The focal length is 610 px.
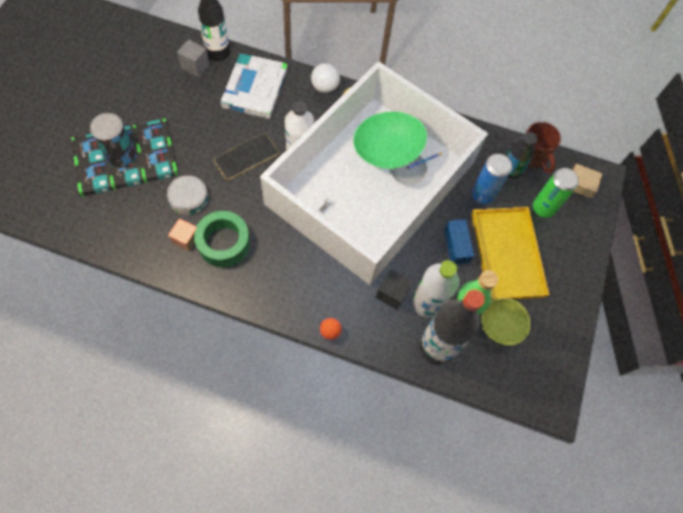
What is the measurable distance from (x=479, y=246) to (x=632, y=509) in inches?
46.77

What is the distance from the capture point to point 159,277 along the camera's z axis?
1.281 m

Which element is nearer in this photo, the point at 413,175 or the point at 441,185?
the point at 441,185

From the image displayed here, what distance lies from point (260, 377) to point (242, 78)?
39.91 inches

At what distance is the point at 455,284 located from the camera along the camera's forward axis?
1.152 meters

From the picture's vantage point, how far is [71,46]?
150.8 centimetres

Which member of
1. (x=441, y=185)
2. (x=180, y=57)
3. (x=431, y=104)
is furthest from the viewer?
(x=180, y=57)

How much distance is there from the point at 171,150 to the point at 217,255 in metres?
0.302

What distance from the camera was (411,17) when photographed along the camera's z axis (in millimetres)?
2709

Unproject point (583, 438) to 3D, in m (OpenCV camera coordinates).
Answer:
(0.796, 0.598, 2.024)

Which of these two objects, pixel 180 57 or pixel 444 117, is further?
pixel 180 57

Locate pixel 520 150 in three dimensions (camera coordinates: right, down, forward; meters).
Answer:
(0.393, -0.232, 1.336)

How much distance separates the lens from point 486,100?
8.362ft

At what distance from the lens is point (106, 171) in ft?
4.444

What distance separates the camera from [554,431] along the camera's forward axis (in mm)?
1202

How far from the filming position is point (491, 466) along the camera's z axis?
1.973 meters

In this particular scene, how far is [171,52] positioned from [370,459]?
4.420 ft
